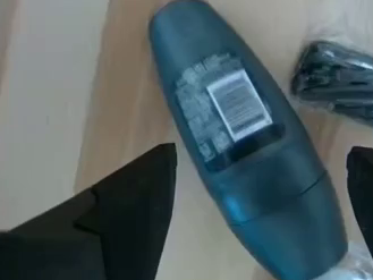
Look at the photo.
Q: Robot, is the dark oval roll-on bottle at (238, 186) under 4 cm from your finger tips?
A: Yep
